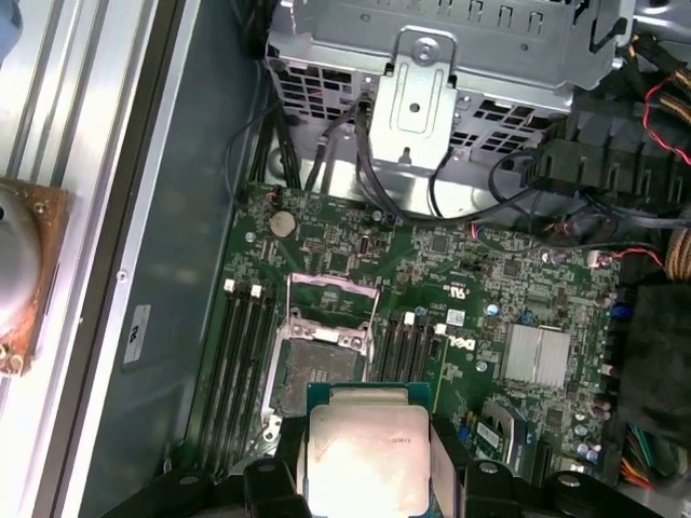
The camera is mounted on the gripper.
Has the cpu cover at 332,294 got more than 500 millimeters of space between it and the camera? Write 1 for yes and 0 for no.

0

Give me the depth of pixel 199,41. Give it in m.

0.206 meters.

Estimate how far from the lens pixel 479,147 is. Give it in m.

0.343 meters.

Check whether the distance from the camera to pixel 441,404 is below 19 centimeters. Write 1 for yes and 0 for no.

0

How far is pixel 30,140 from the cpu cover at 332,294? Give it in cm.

29.3 centimeters.

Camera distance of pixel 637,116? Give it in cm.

25.6 centimeters.

